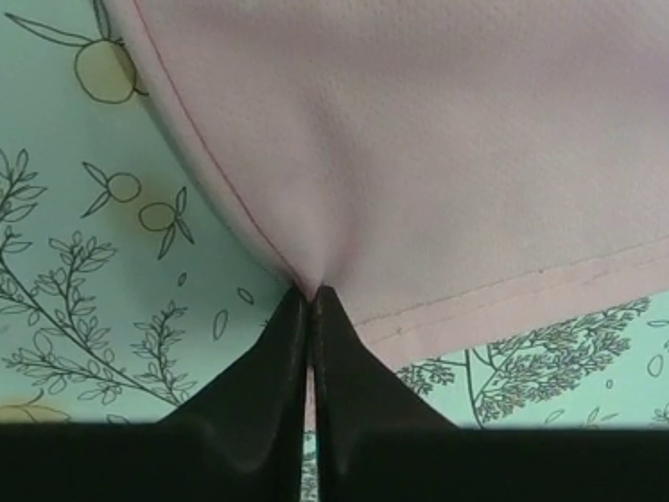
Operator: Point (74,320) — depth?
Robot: 14.1 cm
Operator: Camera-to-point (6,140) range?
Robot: 11.1 cm
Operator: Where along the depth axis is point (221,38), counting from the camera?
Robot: 10.8 cm
